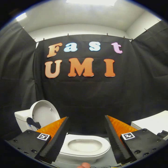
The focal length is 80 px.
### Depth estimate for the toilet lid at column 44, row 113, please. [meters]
0.522 m.

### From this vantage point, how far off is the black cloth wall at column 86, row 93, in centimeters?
112.9 cm.

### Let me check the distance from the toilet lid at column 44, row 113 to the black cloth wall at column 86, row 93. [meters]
0.713 m.

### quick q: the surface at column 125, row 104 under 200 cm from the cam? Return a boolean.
True

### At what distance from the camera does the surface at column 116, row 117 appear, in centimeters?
104.2 cm.

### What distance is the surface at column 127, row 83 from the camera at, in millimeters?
1095 mm.

